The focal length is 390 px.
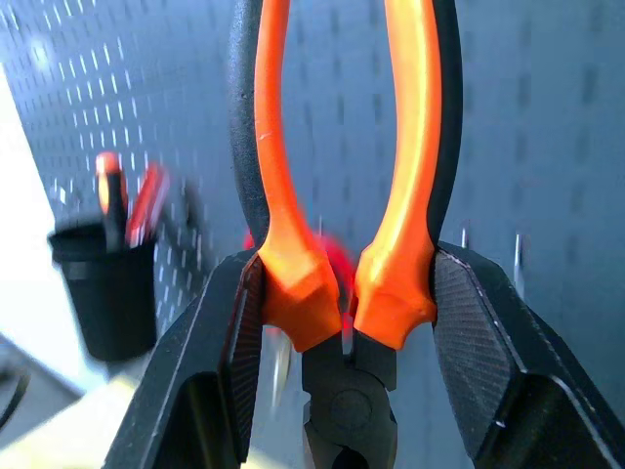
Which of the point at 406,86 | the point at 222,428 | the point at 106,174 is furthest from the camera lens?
the point at 106,174

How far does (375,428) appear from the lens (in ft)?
0.30

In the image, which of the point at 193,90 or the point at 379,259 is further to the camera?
the point at 193,90

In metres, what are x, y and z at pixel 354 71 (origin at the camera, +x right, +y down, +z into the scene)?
(0.030, -0.098, 0.234)

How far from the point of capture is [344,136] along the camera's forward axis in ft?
0.82

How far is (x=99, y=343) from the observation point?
1.149ft

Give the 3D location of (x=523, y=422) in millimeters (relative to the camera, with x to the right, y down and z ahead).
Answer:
(36, 31, 62)

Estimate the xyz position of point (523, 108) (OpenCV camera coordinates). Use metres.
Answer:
(0.111, -0.063, 0.192)

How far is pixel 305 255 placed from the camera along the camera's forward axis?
0.09 metres

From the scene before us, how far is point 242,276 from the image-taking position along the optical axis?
79 millimetres

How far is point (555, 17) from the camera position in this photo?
0.17 m

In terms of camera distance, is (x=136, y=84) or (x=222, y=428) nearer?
(x=222, y=428)

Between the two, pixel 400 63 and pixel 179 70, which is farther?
pixel 179 70

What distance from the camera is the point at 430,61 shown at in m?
0.08

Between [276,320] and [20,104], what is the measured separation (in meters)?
0.56

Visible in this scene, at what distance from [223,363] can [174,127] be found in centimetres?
32.0

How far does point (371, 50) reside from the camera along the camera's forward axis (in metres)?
0.22

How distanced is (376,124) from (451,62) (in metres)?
0.15

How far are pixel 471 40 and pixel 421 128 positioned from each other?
14.7cm

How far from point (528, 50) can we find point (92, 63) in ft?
1.24

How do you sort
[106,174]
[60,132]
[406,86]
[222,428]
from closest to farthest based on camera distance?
1. [222,428]
2. [406,86]
3. [106,174]
4. [60,132]

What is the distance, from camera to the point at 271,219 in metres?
0.09
